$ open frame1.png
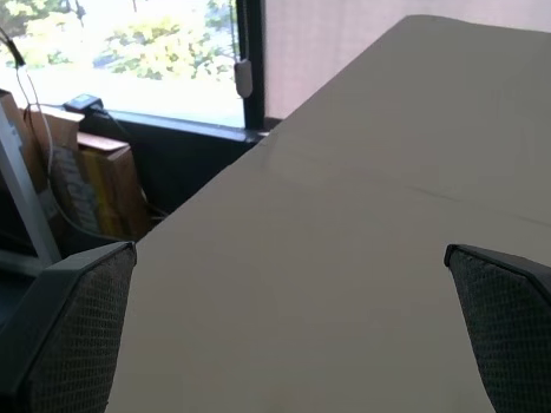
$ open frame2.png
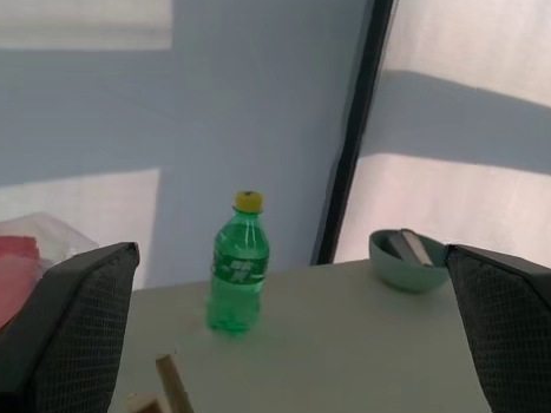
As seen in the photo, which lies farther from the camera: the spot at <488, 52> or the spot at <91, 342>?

the spot at <488, 52>

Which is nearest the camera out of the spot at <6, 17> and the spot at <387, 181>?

the spot at <6, 17>

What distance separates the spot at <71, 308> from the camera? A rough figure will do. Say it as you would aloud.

sixty-seven millimetres

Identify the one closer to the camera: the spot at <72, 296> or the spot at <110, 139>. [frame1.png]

the spot at <72, 296>

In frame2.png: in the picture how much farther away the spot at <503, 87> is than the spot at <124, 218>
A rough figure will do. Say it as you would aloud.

three hundred thirteen millimetres

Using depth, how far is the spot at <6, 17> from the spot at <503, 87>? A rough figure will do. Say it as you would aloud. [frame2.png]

one thousand three millimetres

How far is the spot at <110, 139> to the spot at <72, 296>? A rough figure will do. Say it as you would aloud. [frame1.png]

one thousand one hundred twenty-eight millimetres

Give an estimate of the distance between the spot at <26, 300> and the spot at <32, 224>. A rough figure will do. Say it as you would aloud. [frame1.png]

one thousand two hundred thirty-nine millimetres

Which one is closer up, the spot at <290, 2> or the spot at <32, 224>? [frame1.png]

the spot at <290, 2>

